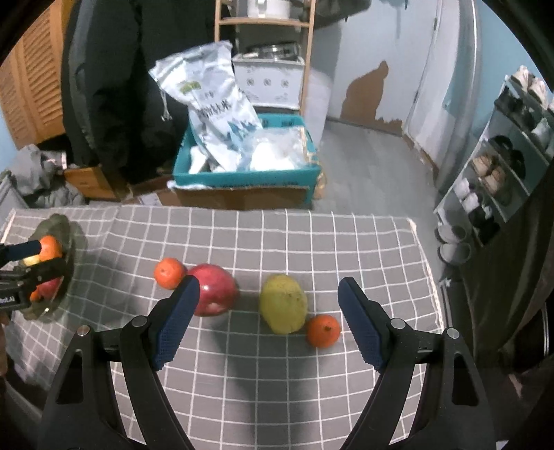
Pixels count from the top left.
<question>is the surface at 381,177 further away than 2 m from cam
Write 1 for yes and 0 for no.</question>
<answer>0</answer>
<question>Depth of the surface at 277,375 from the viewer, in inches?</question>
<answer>9.1</answer>
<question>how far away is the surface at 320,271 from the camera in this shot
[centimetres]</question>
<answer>32.4</answer>
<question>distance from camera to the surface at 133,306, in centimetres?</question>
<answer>26.3</answer>
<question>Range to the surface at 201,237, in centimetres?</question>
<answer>34.1</answer>
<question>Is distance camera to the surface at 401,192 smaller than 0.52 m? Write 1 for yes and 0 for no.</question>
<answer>0</answer>
